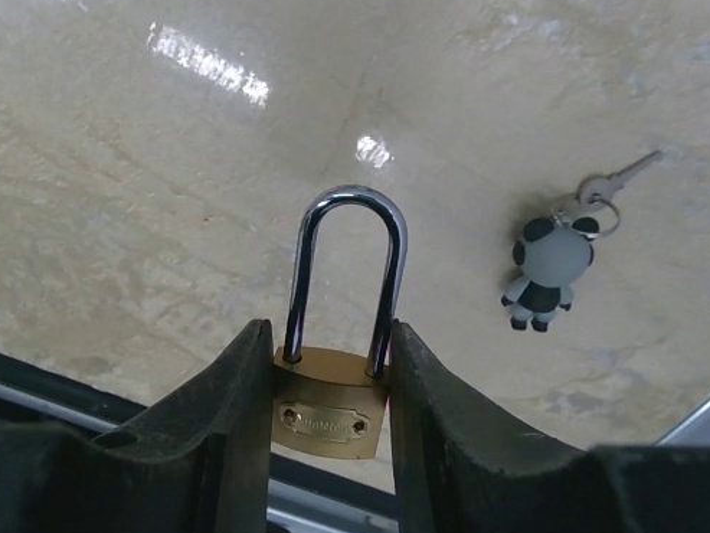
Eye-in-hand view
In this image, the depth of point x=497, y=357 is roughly 0.271 m.
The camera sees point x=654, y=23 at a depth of 0.193 m.
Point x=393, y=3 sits 0.187 m from the camera.
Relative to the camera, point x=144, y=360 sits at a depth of 0.265 m.
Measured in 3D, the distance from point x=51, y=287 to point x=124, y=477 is 0.242 m.
